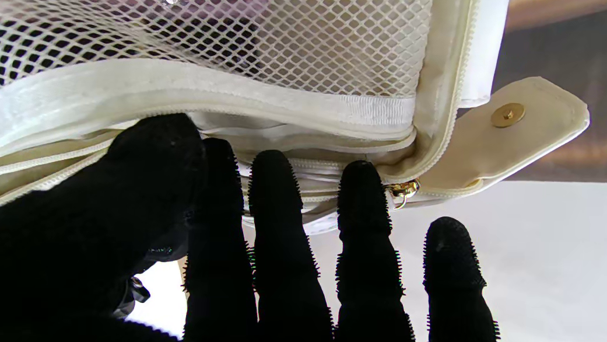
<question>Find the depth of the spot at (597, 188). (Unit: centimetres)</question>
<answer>The camera is 33.9 cm from the spot at (597, 188).</answer>
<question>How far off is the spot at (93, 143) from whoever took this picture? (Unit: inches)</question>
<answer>Estimated at 4.5 in.</answer>
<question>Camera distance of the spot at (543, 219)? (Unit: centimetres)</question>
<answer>Maybe 37.6 cm.</answer>
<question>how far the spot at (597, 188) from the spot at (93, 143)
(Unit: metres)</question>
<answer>Estimated: 0.460 m.</answer>
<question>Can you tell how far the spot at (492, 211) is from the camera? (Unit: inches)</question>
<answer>It's about 16.3 in away.</answer>
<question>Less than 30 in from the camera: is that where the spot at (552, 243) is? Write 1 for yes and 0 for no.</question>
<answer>1</answer>
